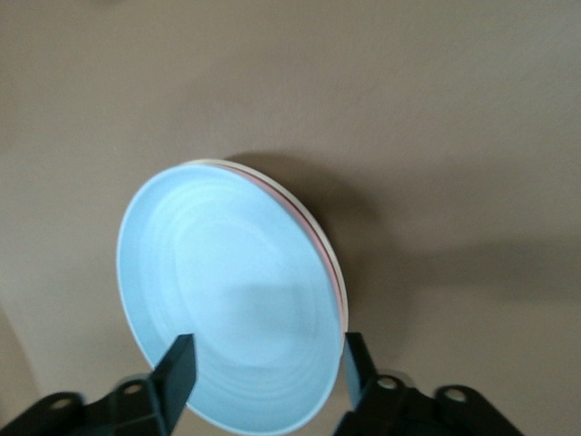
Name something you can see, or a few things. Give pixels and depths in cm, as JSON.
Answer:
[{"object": "blue plate", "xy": [227, 291], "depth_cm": 25.7}, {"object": "beige plate", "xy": [337, 265], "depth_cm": 21.6}]

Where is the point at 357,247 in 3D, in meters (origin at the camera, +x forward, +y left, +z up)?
(0.225, -0.041, -0.018)

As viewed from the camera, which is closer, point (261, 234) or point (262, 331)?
point (261, 234)

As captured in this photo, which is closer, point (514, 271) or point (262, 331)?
point (514, 271)

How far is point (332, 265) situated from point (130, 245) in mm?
152

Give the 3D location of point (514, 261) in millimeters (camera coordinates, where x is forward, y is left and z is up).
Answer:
(187, -119, -22)

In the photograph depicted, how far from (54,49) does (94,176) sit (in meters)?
0.117

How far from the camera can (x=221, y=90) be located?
245 mm

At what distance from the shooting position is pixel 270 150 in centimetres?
23.7

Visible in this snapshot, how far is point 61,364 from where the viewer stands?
42.5 centimetres

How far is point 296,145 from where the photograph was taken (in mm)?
229

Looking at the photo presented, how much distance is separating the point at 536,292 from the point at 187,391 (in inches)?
7.14

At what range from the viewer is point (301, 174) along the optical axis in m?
0.231

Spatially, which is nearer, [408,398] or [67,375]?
[408,398]

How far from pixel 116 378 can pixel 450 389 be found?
37.6cm

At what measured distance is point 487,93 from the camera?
0.577 feet

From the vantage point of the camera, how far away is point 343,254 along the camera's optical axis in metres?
0.229

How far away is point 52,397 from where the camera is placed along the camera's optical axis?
0.338ft
